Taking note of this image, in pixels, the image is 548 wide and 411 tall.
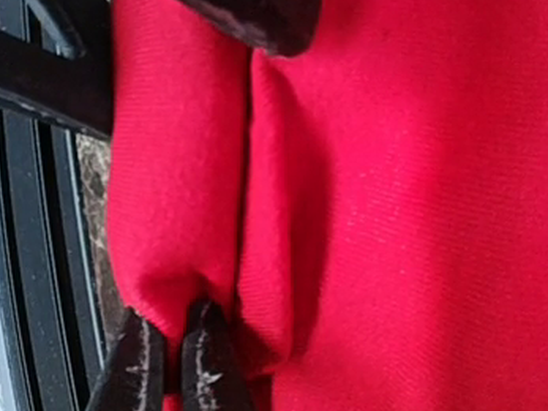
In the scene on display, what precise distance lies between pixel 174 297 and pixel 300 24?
0.143 ft

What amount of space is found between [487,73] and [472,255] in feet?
0.076

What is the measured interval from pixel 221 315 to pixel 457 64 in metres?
0.047

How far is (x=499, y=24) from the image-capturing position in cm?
6.3

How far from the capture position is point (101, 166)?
119 millimetres

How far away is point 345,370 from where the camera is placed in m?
0.081

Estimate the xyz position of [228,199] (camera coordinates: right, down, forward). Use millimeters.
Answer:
(-7, -1, 82)

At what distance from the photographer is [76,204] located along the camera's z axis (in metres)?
0.127

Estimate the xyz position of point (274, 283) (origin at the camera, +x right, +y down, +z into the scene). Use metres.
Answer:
(0.000, 0.012, 0.083)

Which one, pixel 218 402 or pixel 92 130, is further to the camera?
pixel 92 130

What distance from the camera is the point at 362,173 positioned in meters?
0.078

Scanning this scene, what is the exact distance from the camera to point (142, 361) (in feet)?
0.210

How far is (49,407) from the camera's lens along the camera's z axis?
0.466 feet

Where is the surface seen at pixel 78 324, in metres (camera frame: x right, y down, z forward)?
(-0.049, 0.032, 0.130)

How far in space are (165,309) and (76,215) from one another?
6.0 centimetres

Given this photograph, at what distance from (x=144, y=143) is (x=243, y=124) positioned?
0.015 meters

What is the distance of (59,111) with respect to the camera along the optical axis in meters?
0.076

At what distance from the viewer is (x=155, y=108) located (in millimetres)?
78

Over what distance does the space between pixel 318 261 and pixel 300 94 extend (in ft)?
0.084

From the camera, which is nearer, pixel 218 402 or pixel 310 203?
pixel 218 402
